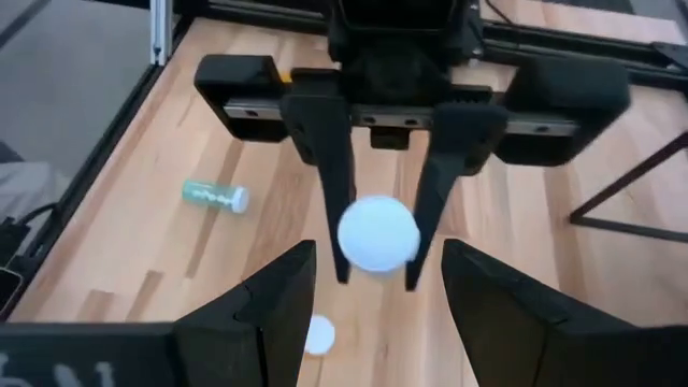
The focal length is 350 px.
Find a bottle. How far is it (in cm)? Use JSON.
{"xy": [223, 197], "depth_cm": 34.7}
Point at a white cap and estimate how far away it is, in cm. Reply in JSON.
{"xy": [378, 232], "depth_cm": 11.6}
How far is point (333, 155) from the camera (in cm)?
15.0
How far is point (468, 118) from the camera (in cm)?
13.9
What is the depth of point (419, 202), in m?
0.143
